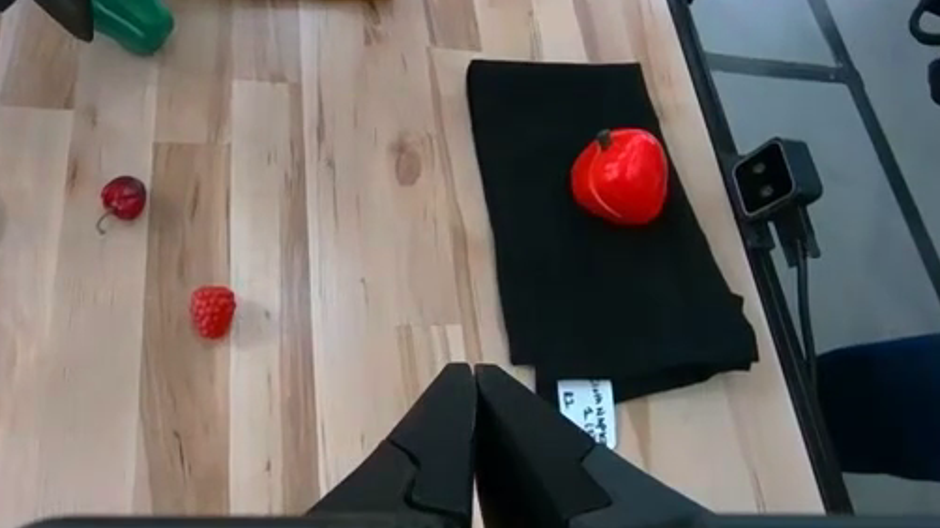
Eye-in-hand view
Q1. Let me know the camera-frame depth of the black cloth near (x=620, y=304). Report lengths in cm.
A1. 37.9 cm

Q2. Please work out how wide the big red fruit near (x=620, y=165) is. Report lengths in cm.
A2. 5.9 cm

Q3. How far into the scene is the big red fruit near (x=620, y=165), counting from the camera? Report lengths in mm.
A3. 374 mm

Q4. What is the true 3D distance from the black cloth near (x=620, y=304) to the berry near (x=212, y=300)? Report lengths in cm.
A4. 24.1 cm

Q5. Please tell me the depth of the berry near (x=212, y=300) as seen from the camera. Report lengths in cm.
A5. 31.2 cm

